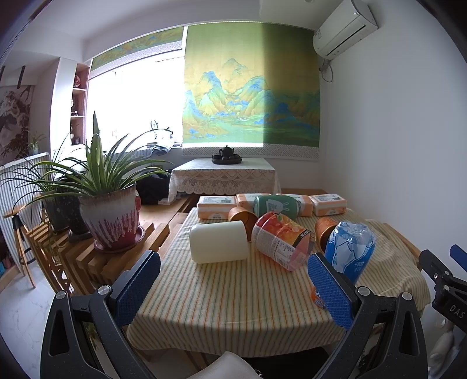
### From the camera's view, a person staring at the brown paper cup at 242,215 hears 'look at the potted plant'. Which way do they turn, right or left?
Left

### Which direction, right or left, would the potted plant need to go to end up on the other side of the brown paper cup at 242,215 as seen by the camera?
Right

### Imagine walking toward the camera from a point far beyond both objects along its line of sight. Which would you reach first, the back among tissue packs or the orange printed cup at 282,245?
The back among tissue packs

